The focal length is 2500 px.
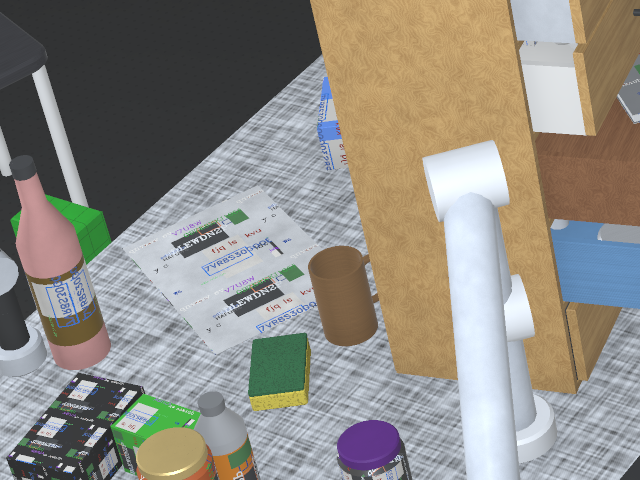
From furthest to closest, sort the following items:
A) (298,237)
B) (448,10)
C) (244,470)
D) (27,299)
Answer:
(27,299), (298,237), (244,470), (448,10)

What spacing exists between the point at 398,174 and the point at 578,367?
32.7 centimetres

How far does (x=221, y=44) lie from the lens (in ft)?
17.87

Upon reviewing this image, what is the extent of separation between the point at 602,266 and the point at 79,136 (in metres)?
2.57

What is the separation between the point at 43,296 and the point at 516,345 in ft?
2.13

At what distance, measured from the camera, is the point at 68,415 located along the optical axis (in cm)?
301.8

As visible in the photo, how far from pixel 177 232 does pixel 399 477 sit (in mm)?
716

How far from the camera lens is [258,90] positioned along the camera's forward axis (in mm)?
5269

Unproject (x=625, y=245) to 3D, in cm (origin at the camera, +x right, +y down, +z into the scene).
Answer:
(34.4, 0.6, 281.5)

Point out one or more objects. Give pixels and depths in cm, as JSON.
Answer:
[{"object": "sponge", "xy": [279, 372], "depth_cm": 305.9}, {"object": "box", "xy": [76, 433], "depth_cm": 298.7}]

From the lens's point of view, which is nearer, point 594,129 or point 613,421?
point 594,129

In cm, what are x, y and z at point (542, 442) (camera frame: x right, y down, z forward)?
(25.6, 23.3, 287.6)

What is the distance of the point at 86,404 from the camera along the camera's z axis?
9.934 feet

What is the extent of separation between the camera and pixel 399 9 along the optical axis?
2.71 metres

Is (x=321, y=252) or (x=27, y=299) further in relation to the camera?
(x=27, y=299)

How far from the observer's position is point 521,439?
2.87 m

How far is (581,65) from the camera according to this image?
2.67 m

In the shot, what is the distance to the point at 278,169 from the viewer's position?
3.47m
